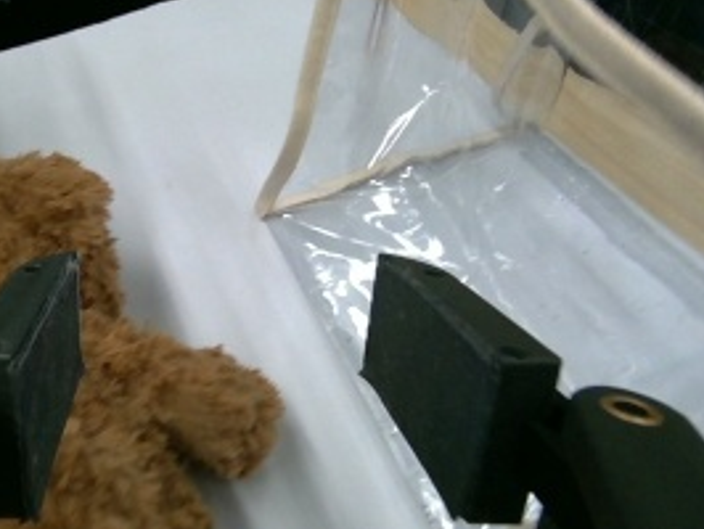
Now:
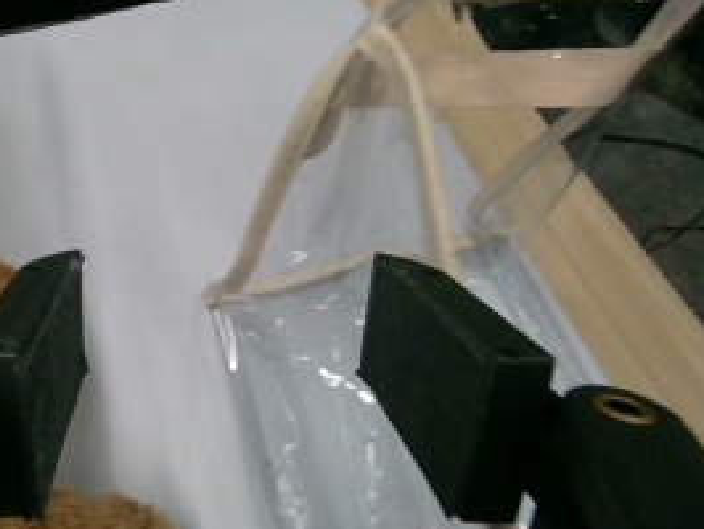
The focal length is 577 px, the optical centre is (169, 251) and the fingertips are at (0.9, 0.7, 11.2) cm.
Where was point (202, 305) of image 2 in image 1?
[255, 217]
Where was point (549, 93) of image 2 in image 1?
out of view
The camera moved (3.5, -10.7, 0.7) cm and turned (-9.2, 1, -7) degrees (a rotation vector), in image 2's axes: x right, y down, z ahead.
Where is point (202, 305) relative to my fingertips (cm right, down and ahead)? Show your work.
Match in image 1: (255, 217)
Lens distortion: small
Without the rotation = (255, 217) rotated by (9.2, -1, 7) degrees = (256, 133)
Shift in y = 133 - 305 = -172 px
Pixels from centre = 133 - 251 = -118 px
Depth = (focal length * move down - pixels from centre * move ahead) / shift = (577 * (-10.7) - (-118) * 0.7) / (-172) = (-6173.9 - (-82.6)) / (-172) = -6091.3 / (-172) = 35.4 cm
Right of the camera = (x - centre x) * depth / focal length = (202 - 169) * 35.4 / 577 = 2.0 cm
Down from the camera = (y - centre y) * depth / focal length = (305 - 251) * 35.4 / 577 = 3.3 cm
Offset = (right, down, depth) - fingertips = (2.0, 3.3, 35.4) - (0.9, 0.7, 11.2) = (1.1, 2.6, 24.2) cm
Between the fingers? no
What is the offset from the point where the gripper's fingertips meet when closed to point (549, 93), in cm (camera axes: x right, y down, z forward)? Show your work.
Match in image 1: out of view, so can't triangulate
Estimated depth ~ 26.5 cm
Right of the camera ~ 17.6 cm
Down from the camera ~ -7.3 cm
Offset = (right, down, depth) - fingertips = (17.6, -7.3, 26.5) - (0.9, 0.7, 11.2) = (16.7, -8.0, 15.3) cm
Between the fingers? no
